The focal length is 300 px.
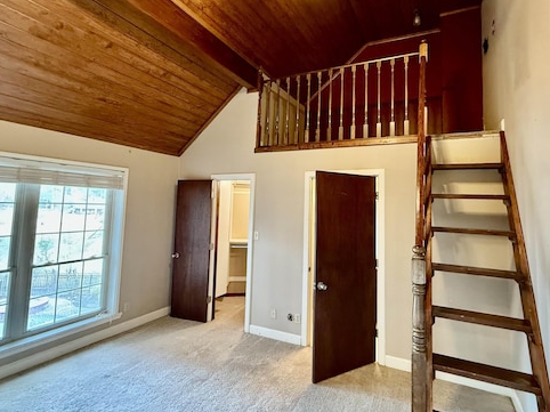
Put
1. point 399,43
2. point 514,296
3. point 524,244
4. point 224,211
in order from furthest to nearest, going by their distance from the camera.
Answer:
point 224,211
point 399,43
point 514,296
point 524,244

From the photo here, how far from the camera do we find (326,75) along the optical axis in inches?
197

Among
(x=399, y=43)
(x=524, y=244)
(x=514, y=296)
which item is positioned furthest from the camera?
(x=399, y=43)

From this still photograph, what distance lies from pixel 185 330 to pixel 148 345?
0.50 metres

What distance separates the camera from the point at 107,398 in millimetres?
2858

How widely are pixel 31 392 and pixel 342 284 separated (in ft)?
9.78

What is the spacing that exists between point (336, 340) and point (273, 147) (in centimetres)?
243

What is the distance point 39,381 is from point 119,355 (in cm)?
68

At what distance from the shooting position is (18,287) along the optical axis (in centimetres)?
345

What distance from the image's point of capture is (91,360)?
355cm

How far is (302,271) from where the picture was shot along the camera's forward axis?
12.3 feet

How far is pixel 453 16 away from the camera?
3.82 metres

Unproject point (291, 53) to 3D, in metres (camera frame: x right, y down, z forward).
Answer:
(0.26, -2.26, 4.24)

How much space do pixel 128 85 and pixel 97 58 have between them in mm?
435

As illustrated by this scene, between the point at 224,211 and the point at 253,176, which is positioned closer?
the point at 253,176

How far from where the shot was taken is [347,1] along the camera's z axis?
3.58m

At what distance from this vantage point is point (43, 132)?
11.3ft

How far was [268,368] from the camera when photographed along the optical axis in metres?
3.26

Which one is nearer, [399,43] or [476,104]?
[476,104]

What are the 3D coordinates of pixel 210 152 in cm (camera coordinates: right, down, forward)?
(-96, -84, 465)

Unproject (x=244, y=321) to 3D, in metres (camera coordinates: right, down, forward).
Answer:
(-0.39, 1.59, 4.35)

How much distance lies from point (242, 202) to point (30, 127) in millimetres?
3550

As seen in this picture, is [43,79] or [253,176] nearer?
[43,79]
